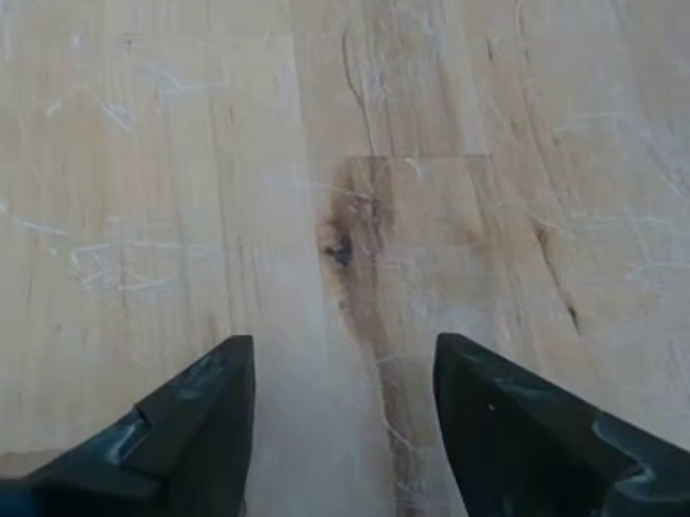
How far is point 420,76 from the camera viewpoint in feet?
0.471

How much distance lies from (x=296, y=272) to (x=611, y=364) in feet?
0.231

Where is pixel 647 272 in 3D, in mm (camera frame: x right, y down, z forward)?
(68, 3, 140)

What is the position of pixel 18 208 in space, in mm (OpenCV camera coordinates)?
(-65, -10, 111)

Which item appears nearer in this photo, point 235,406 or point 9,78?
point 235,406

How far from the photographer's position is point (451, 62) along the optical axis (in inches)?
5.79

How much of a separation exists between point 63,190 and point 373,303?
0.221 ft

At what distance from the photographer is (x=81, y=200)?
11.4cm

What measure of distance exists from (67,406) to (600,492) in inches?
3.39

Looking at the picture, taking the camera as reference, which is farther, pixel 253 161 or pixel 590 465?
pixel 253 161

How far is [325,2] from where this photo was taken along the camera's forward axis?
0.474 ft

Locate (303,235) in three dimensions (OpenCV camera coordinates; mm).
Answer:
(-9, -5, 123)

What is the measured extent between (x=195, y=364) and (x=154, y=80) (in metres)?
0.071

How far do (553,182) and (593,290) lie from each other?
0.027 meters

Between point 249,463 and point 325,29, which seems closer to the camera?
point 249,463

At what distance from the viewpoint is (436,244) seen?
13.0 cm

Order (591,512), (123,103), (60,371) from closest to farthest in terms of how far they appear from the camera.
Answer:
(591,512) < (60,371) < (123,103)

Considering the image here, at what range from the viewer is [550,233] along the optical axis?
0.137 m

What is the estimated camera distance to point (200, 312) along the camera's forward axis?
0.113 meters

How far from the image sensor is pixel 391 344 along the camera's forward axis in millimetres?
120

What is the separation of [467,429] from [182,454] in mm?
50

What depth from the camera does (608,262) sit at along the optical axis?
0.455ft

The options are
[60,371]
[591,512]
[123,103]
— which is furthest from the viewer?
[123,103]
